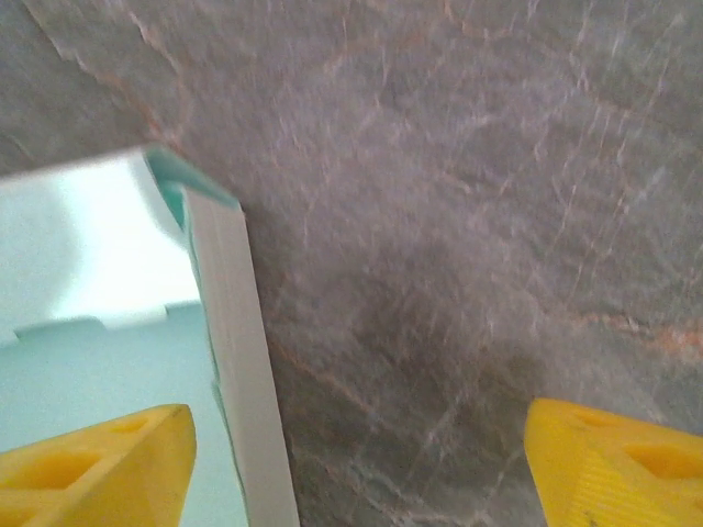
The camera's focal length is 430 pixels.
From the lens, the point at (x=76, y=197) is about 3 inches away.
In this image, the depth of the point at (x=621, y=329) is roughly 5 inches.
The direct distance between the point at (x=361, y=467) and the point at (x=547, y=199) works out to 4 inches.
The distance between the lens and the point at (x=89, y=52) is 5 inches.
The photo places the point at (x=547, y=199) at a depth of 5 inches.
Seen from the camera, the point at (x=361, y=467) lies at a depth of 5 inches.
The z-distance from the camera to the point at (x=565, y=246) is 5 inches.
